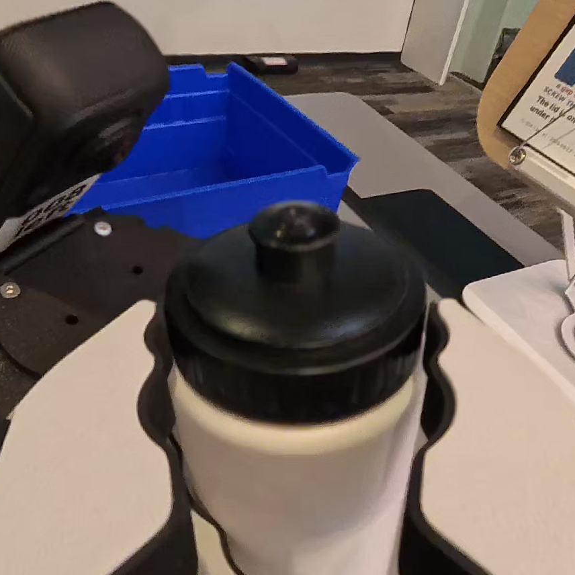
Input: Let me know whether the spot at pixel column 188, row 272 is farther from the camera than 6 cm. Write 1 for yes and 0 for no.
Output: 1
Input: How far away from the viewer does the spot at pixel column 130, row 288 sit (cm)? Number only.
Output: 18.9
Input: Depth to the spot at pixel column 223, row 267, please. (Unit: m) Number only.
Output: 0.134
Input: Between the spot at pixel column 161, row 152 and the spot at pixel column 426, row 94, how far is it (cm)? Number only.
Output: 297.3
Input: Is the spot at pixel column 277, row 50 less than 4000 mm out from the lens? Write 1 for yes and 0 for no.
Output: 1
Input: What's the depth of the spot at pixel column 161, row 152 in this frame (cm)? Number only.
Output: 55.9
